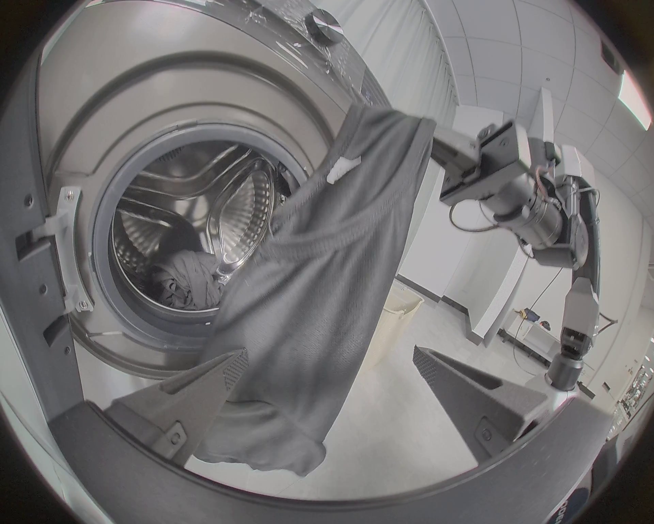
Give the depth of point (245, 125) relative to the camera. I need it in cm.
15.3
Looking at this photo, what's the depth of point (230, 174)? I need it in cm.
40.3
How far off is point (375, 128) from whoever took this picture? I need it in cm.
11.9
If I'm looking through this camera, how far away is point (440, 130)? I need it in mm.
113
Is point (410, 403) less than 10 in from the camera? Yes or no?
no
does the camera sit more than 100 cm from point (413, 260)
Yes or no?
yes
